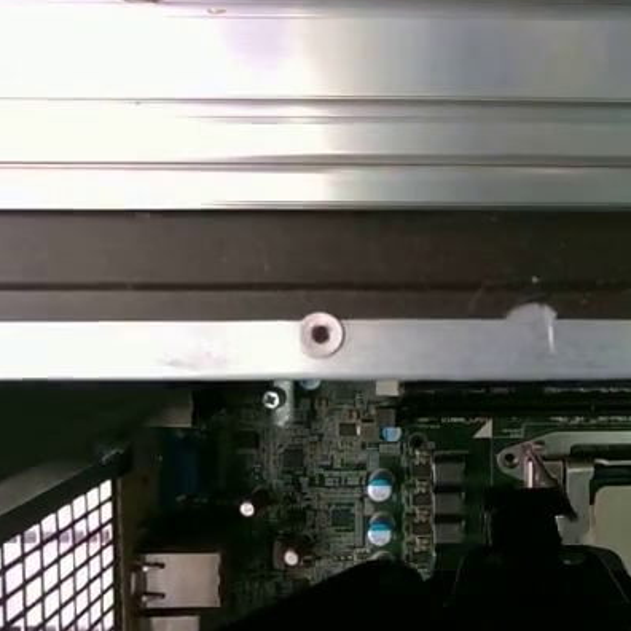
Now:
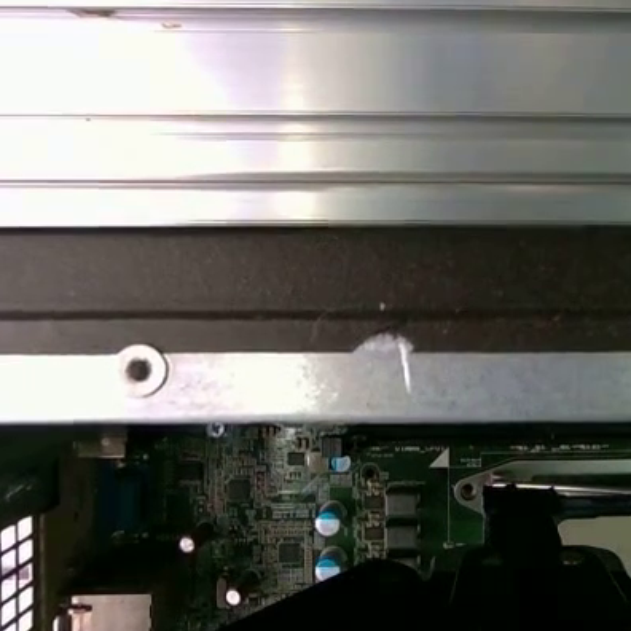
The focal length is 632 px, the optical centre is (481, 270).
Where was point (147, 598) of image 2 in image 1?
[215, 557]
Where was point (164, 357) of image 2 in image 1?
[342, 323]
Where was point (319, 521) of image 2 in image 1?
[371, 488]
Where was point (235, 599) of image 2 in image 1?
[292, 560]
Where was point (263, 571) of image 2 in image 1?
[316, 534]
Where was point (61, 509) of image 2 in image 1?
[133, 474]
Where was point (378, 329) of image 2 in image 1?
[527, 299]
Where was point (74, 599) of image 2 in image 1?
[147, 558]
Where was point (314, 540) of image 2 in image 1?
[364, 506]
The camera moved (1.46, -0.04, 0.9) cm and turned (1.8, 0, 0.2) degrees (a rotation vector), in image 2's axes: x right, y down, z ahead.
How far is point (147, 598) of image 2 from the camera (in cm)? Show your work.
Same point in image 1: (215, 557)
Lens distortion: small
With the camera's turn undone = (215, 557) rotated by (-1.8, 0, -0.2) degrees = (212, 582)
Parallax in x = 212 - 147 = 65 px
Pixels from centre = 212 - 481 = -269 px
Depth = (focal length × move right - pixels from centre × move ahead) / parallax = (632 × 1.46 - (-269) × 0.9) / 65 = (922.72 - (-242.1)) / 65 = 1164.82 / 65 = 17.9 cm
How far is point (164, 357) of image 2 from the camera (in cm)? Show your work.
Same point in image 1: (342, 323)
Lens distortion: small
With the camera's turn undone = (342, 323) rotated by (-1.8, 0, -0.2) degrees = (342, 344)
Parallax in x = 342 - 164 = 178 px
Pixels from centre = 342 - 481 = -139 px
Depth = (focal length × move right - pixels from centre × move ahead) / parallax = (632 × 1.46 - (-139) × 0.9) / 178 = (922.72 - (-125.1)) / 178 = 1047.82 / 178 = 5.9 cm
